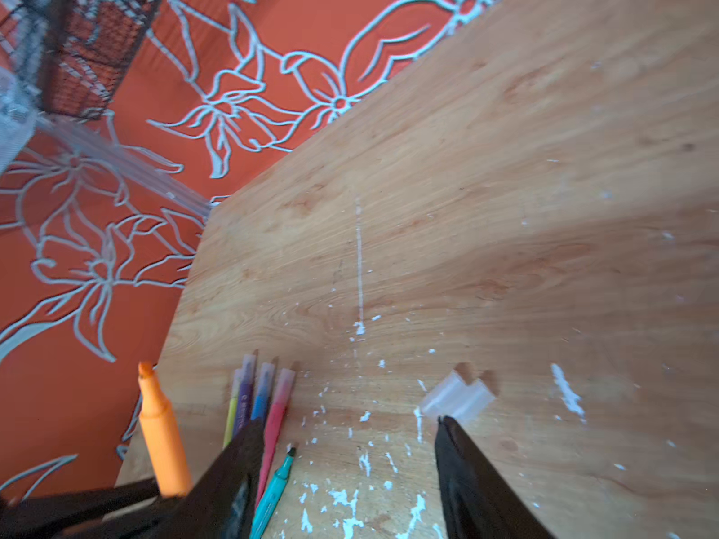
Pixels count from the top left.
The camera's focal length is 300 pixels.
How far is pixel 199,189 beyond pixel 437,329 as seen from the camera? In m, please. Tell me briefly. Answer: 0.52 m, approximately.
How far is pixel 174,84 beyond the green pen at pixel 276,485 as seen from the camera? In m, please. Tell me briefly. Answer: 0.24 m, approximately.
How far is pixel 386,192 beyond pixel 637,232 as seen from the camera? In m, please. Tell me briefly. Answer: 0.17 m, approximately.
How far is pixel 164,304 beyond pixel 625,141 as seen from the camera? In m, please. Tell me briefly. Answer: 0.50 m, approximately.
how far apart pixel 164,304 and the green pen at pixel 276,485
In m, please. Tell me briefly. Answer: 0.59 m
